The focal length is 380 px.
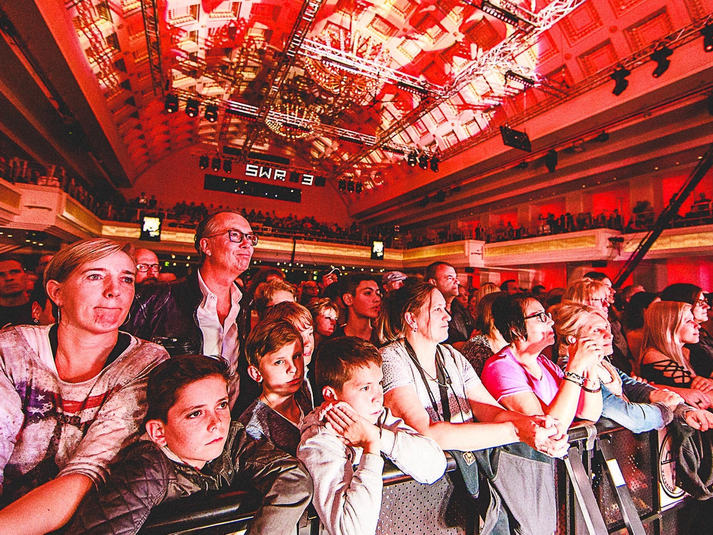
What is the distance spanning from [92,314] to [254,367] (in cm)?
69

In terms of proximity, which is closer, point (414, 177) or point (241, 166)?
point (414, 177)

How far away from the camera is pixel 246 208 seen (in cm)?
2062

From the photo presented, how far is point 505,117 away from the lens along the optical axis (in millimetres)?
12186

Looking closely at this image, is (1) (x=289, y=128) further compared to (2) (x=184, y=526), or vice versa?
(1) (x=289, y=128)

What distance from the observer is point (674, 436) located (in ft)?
6.59

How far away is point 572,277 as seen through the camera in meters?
13.6

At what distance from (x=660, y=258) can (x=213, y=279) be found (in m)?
14.2

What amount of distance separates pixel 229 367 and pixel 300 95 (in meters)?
14.2

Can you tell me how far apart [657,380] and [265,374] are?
2552 millimetres

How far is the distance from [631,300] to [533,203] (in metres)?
13.7

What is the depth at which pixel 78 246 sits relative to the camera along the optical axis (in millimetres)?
1260

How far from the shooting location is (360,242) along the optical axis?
16.9 meters

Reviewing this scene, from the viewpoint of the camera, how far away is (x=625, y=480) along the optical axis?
1.85 meters

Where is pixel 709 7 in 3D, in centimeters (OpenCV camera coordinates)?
(701, -515, 717)

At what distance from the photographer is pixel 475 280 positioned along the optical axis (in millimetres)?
17499

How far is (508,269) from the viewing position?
15.6 meters

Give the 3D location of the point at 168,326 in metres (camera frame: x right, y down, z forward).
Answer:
(-1.00, 0.31, 2.10)

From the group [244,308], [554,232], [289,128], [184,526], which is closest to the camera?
[184,526]

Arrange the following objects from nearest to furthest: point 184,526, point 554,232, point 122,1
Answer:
point 184,526 < point 122,1 < point 554,232

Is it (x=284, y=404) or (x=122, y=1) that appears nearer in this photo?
(x=284, y=404)

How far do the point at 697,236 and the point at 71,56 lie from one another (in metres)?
14.8

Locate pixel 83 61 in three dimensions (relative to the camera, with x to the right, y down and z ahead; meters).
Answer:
(-5.85, -4.44, 8.54)
